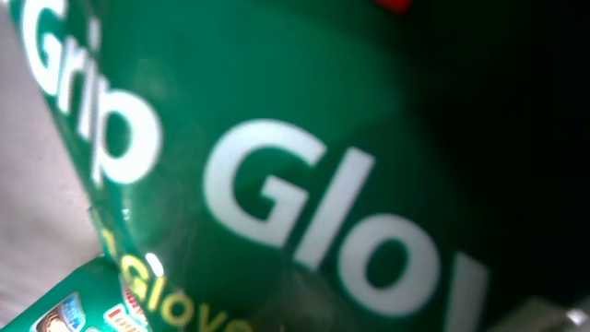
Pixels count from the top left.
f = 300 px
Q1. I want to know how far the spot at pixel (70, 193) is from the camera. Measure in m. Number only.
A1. 0.12

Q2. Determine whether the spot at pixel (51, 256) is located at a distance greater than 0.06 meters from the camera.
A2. yes

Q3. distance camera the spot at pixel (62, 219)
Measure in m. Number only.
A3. 0.12

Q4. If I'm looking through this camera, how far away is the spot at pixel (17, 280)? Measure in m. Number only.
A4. 0.14

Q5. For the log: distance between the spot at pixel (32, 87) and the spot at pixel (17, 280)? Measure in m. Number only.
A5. 0.10

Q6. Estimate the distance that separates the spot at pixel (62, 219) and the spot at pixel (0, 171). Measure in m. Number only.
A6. 0.03

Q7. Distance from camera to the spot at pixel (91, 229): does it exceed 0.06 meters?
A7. yes

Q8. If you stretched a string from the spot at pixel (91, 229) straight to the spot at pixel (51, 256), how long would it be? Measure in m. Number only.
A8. 0.03

